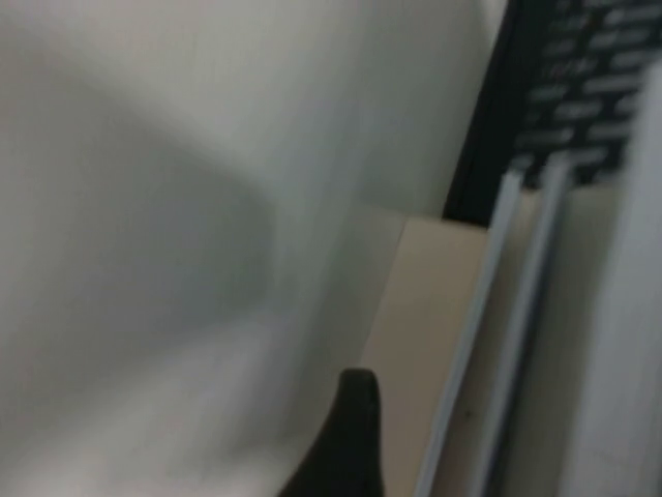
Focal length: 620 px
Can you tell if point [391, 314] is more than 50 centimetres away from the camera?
No
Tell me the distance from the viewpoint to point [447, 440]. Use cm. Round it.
The camera is 20 centimetres from point [447, 440].
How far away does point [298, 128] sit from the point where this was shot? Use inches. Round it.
Depth: 6 inches.
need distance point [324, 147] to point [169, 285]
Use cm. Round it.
Looks like 7 centimetres.
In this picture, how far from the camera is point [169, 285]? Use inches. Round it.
Close to 5 inches.
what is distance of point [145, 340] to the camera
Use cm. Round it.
Around 12 centimetres.
